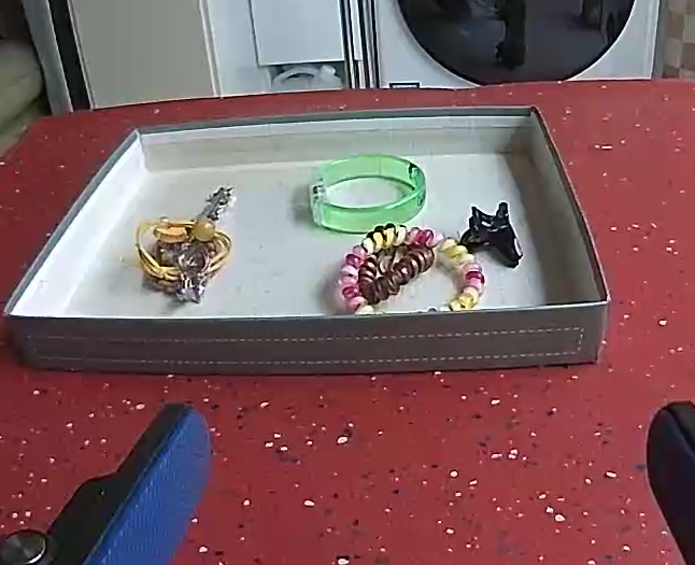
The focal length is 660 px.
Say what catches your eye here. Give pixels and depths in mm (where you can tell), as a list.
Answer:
- green bangle (367,189)
- grey tray (303,344): 290 mm
- brown coil tie (405,271)
- metal charm (184,245): 370 mm
- black hair clip (493,234): 347 mm

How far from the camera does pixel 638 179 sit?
407mm

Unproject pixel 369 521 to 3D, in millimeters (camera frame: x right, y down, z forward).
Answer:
(7, 90, 239)

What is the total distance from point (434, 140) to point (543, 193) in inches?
3.67

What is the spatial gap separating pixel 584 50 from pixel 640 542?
1.259m

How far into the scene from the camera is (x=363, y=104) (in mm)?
548

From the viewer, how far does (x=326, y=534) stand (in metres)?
0.237

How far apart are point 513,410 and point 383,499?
0.228 ft

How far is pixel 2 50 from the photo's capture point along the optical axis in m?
1.069

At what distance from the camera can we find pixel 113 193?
0.427 m

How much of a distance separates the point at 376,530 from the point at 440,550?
0.026 meters

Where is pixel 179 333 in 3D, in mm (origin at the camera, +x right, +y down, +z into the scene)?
(-76, 23, 292)

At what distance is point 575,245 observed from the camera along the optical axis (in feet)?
1.069

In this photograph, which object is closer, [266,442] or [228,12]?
[266,442]

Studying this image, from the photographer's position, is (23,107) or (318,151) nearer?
(318,151)

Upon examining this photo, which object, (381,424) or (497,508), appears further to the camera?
(381,424)

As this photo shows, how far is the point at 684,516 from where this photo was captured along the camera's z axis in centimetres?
8.4

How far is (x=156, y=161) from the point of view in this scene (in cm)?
47.4
